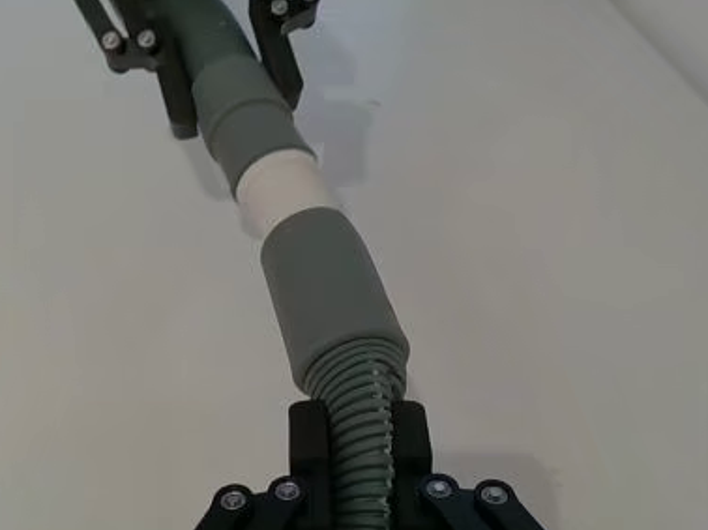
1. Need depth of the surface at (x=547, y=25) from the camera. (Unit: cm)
49.2
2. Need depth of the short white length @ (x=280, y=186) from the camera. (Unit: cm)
19.3
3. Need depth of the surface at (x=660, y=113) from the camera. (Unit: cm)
43.3
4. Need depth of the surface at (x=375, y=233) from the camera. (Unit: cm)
33.9
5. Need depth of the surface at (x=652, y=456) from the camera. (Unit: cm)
26.9
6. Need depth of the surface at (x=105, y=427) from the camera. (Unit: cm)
25.6
